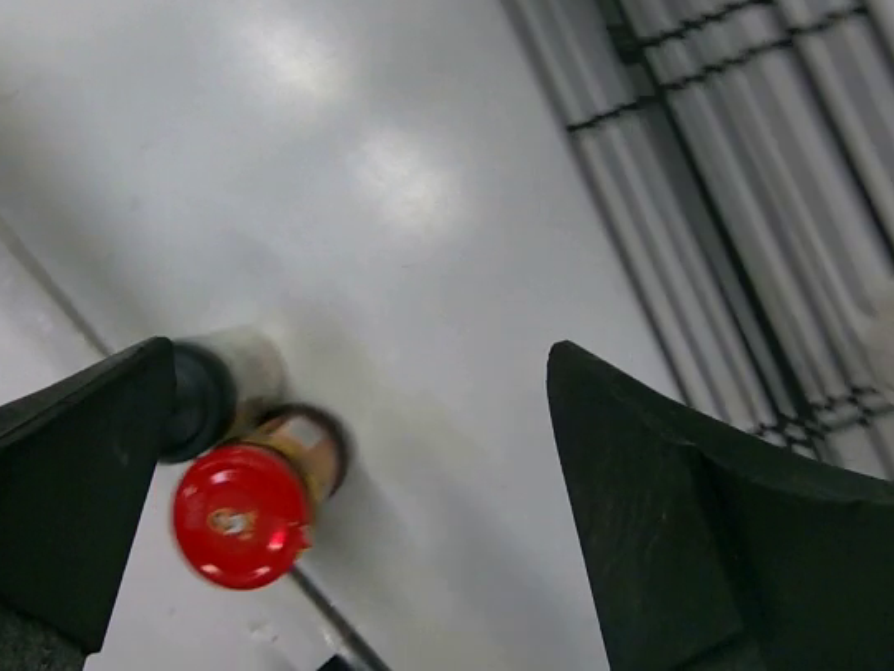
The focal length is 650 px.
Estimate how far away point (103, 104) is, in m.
0.455
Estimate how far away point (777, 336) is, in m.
0.394
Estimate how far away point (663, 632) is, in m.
0.086
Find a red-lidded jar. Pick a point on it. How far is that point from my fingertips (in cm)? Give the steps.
Where the fingertips would meet: at (357, 353), depth ≈ 14.9 cm
Red-lidded jar: at (248, 498), depth ≈ 29.7 cm
Ahead = object depth - fingertip depth = 29.7 - 14.9 = 14.8 cm
Right of the fingertips ≈ -5.6 cm
Down from the fingertips ≈ 8.6 cm
Distance = √(ahead² + right² + down²) = √(14.8² + (-5.6)² + 8.6²) = 18.0 cm
